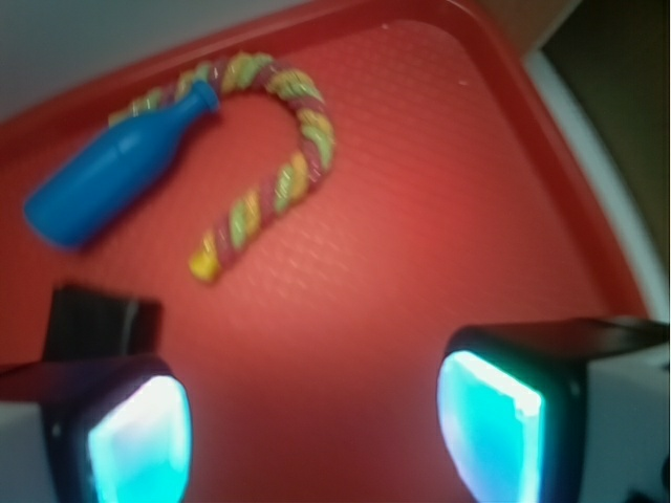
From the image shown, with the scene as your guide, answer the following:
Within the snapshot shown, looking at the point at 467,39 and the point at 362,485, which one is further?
the point at 467,39

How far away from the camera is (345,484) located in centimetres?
17.1

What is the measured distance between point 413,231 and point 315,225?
0.181 feet

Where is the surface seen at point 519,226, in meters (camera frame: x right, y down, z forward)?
(0.118, -0.017, 0.198)

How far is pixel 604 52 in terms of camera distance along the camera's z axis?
0.595 ft

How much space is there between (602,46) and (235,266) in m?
0.247

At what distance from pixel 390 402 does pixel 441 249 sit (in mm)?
87

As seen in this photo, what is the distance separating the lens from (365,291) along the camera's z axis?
0.186 m

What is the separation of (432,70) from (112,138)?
0.187m

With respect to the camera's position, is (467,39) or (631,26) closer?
(631,26)

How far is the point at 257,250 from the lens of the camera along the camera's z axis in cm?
18.6

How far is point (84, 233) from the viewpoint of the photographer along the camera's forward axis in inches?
6.54

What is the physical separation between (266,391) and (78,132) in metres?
0.178

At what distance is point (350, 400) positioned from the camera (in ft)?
0.582

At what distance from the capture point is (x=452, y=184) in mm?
199

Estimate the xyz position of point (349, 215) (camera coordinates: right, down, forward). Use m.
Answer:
(0.017, -0.023, 0.192)

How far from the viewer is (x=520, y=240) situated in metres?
0.197

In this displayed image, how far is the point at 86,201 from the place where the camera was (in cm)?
16.0

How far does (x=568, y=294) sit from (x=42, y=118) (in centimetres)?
31.4

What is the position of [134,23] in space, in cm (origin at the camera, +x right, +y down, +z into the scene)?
(-10.6, -13.4, 18.6)
